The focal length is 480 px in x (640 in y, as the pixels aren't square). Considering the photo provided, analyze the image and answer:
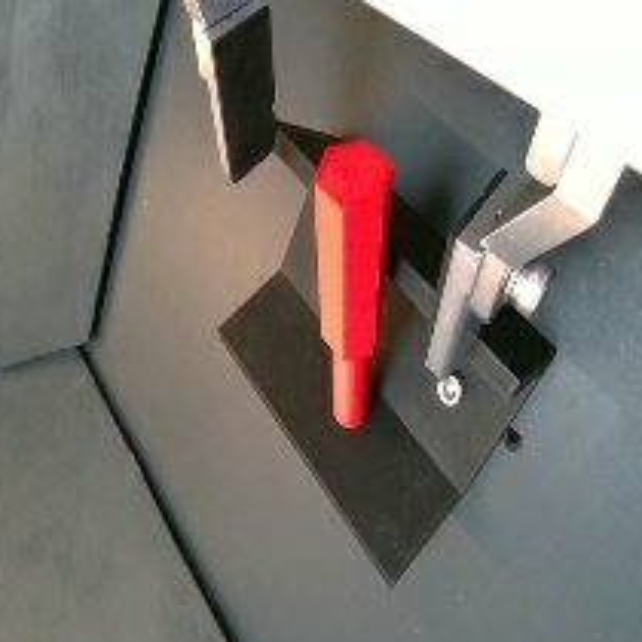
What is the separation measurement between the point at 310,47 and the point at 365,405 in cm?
13.2

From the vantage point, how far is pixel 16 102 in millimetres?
307

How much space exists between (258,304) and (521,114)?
0.131m

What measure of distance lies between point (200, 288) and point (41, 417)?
183 mm

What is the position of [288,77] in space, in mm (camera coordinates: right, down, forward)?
(-16, -92, 242)

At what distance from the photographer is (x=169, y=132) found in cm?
30.4

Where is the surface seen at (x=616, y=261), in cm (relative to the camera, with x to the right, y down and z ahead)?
(10.0, -1.5, 16.2)

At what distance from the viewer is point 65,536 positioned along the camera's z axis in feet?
1.099

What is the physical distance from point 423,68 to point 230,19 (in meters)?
0.092

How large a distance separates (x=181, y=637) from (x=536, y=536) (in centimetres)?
22.9

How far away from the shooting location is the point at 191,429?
1.037 feet

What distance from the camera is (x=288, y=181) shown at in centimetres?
24.7

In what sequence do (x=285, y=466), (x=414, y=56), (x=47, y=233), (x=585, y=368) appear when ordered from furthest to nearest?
(x=47, y=233) → (x=285, y=466) → (x=414, y=56) → (x=585, y=368)

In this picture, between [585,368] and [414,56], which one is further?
[414,56]

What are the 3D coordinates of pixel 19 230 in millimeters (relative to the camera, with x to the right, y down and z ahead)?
(-219, -49, 341)

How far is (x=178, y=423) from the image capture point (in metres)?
0.324

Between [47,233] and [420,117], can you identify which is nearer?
[420,117]

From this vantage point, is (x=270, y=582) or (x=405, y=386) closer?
(x=405, y=386)

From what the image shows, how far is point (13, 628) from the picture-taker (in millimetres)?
314

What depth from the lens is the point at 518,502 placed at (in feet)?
0.619

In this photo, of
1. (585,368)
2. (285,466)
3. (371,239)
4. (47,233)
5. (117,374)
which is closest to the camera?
(371,239)

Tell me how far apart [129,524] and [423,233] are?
0.872 ft

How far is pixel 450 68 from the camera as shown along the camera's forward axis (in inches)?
7.56
